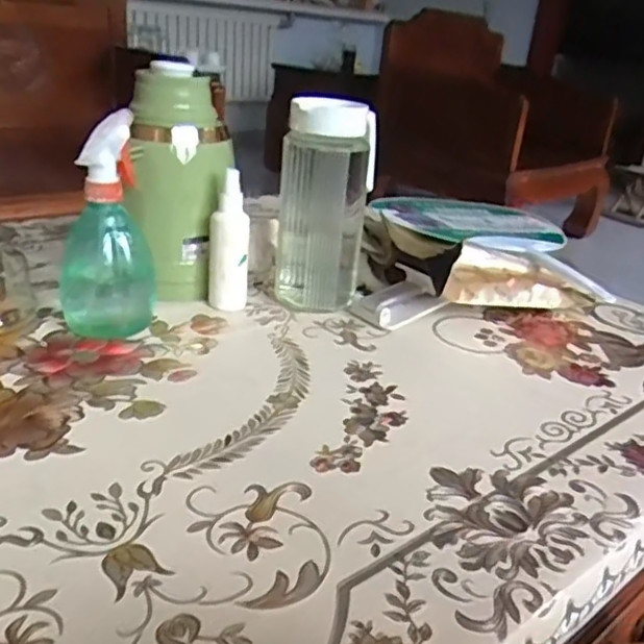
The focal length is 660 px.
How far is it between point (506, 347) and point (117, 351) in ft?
1.210

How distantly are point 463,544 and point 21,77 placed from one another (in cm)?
186.4

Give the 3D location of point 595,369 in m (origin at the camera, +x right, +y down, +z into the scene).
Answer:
(0.260, 0.045, 0.631)

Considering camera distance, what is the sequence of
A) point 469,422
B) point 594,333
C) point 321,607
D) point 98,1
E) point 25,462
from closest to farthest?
1. point 321,607
2. point 25,462
3. point 469,422
4. point 594,333
5. point 98,1

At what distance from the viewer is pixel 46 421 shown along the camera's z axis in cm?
46.8

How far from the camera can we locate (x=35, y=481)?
0.409 m

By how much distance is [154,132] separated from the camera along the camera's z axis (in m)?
0.634

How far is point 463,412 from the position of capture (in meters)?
0.526

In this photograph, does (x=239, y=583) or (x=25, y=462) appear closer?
(x=239, y=583)

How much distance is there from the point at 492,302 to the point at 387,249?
5.16 inches

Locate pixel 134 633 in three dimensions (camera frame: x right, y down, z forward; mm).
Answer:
(-91, 151, 321)

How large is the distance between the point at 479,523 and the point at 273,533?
130mm

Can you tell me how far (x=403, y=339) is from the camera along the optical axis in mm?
635

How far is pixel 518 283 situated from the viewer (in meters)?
0.687

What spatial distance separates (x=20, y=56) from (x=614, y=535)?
191.0 cm

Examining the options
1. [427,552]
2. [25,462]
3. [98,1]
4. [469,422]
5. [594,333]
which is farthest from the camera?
[98,1]

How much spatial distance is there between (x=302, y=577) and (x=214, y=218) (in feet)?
1.240

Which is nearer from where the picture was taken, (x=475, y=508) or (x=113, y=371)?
(x=475, y=508)

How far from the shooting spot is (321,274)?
0.686m

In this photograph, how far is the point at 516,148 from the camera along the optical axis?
7.619ft

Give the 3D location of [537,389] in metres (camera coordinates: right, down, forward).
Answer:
(0.191, 0.060, 0.588)

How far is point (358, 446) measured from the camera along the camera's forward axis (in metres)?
0.480

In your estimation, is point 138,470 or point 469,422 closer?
point 138,470
